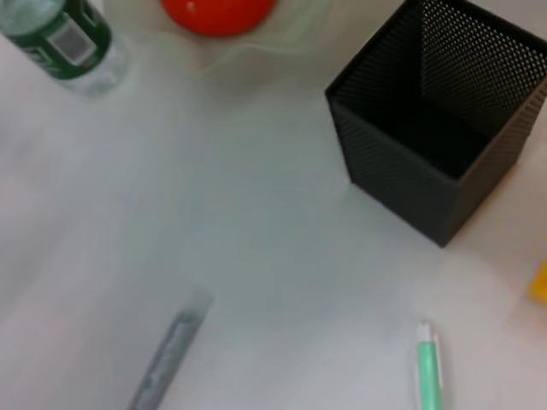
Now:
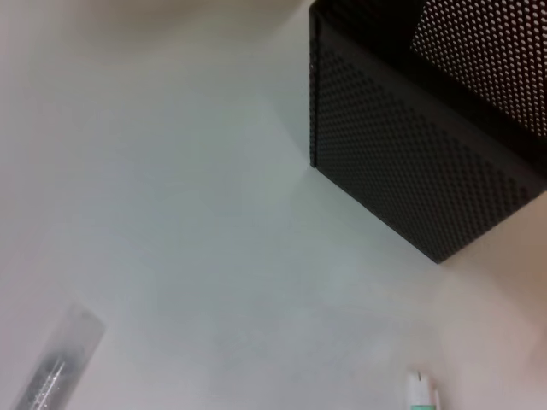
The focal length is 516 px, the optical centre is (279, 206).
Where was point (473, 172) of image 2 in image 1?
[427, 182]
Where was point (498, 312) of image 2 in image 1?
[485, 282]
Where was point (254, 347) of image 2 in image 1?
[312, 307]
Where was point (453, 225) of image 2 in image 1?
[435, 217]
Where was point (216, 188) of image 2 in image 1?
[285, 200]
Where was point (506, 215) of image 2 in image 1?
[453, 207]
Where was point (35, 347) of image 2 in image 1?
[170, 307]
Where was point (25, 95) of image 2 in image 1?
[159, 143]
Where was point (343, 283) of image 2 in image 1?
[373, 263]
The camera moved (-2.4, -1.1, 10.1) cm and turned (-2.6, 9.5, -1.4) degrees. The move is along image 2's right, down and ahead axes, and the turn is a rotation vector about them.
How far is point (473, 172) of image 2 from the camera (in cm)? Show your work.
Match in image 1: (427, 182)
Lens distortion: small
With the camera's turn undone = (427, 182) rotated by (2.6, -9.5, 1.4) degrees = (339, 162)
Shift in x = 339 - 473 = -134 px
Pixels from centre = 339 - 279 = 60 px
Depth = (focal length * move right - pixels from centre * move ahead) / shift = (516 * (-2.4) - 60 * 10.1) / (-134) = (-1238.4 - 606) / (-134) = -1844.4 / (-134) = 13.8 cm
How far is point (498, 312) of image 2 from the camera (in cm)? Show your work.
Match in image 1: (485, 282)
Lens distortion: small
With the camera's turn undone = (485, 282) rotated by (2.6, -9.5, 1.4) degrees = (389, 259)
Shift in x = 389 - 498 = -109 px
Pixels from centre = 389 - 279 = 110 px
Depth = (focal length * move right - pixels from centre * move ahead) / shift = (516 * (-2.4) - 110 * 10.1) / (-109) = (-1238.4 - 1111) / (-109) = -2349.4 / (-109) = 21.6 cm
